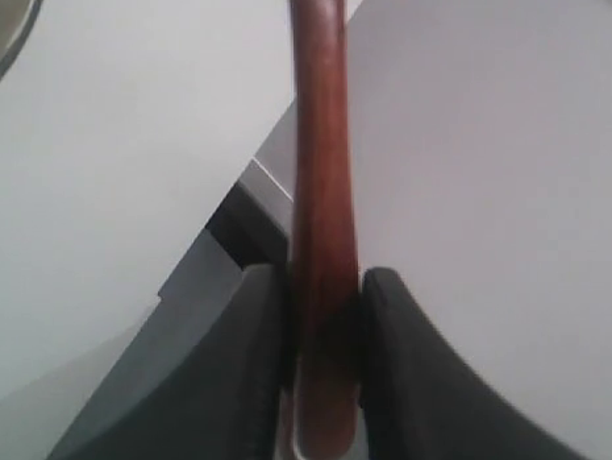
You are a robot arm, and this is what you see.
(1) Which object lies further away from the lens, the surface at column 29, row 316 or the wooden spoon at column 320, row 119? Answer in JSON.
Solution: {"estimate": "surface at column 29, row 316"}
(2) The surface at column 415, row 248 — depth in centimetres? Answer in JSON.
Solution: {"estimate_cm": 100.0}
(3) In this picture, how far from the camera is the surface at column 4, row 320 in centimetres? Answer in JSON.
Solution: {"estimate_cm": 46.0}
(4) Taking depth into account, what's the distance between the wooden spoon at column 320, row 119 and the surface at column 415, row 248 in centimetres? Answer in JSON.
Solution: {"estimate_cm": 90.9}
